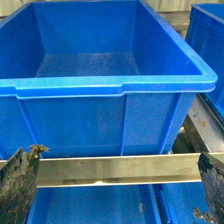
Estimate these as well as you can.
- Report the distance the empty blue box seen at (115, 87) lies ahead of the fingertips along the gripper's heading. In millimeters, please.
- That'd be 117mm.
